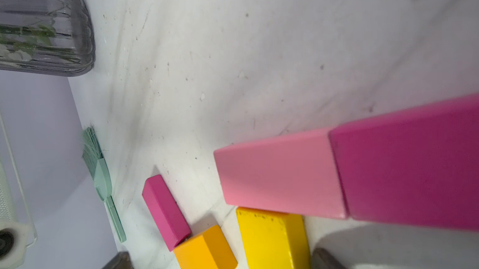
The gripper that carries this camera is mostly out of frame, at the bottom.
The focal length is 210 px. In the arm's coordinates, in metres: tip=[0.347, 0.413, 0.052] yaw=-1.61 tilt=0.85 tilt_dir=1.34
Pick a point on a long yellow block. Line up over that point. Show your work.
Long yellow block: at (277, 266)
Where the gripper would land: (249, 240)
Offset right in the picture ≈ 0.017 m
Offset up in the picture ≈ -0.003 m
Picture right, in the arm's axes = (cos(yaw), sin(yaw)) = (cos(-1.61), sin(-1.61)) = (-0.039, -0.999)
Picture up, in the arm's axes = (-sin(yaw), cos(yaw)) = (0.999, -0.039)
Move = offset right · picture right + offset up · picture up = 0.017 · (-0.039, -0.999) + (-0.003) · (0.999, -0.039) = (-0.004, -0.017) m
Goal = tip + move = (0.347, 0.413) + (-0.004, -0.017) = (0.343, 0.396) m
Length of the move = √((-0.004)² + (-0.017)²) = 0.017 m
Lined up already (within 0.02 m)? 0.017 < 0.02, so yes
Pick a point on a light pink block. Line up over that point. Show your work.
Light pink block: at (277, 177)
Where the gripper would land: (249, 240)
Offset right in the picture ≈ 0.013 m
Offset up in the picture ≈ 0.040 m
Picture right, in the arm's axes = (cos(yaw), sin(yaw)) = (cos(-1.61), sin(-1.61)) = (-0.039, -0.999)
Picture up, in the arm's axes = (-sin(yaw), cos(yaw)) = (0.999, -0.039)
Move = offset right · picture right + offset up · picture up = 0.013 · (-0.039, -0.999) + 0.040 · (0.999, -0.039) = (0.039, -0.015) m
Goal = tip + move = (0.347, 0.413) + (0.039, -0.015) = (0.386, 0.398) m
Length of the move = √(0.039² + (-0.015)²) = 0.042 m
Lined up already (within 0.02 m)? 0.042 ≥ 0.02, so no
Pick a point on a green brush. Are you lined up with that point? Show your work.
Green brush: at (102, 174)
Where the gripper would land: (249, 240)
Offset right in the picture ≈ -0.324 m
Offset up in the picture ≈ -0.084 m (measured parallel to the ground, though from here the point appears above the landing spot)
Picture right, in the arm's axes = (cos(yaw), sin(yaw)) = (cos(-1.61), sin(-1.61)) = (-0.039, -0.999)
Picture up, in the arm's axes = (-sin(yaw), cos(yaw)) = (0.999, -0.039)
Move = offset right · picture right + offset up · picture up = -0.324 · (-0.039, -0.999) + (-0.084) · (0.999, -0.039) = (-0.071, 0.327) m
Goal = tip + move = (0.347, 0.413) + (-0.071, 0.327) = (0.276, 0.740) m
Length of the move = √((-0.071)² + 0.327²) = 0.335 m
Lined up (within 0.02 m)? 0.335 ≥ 0.02, so no
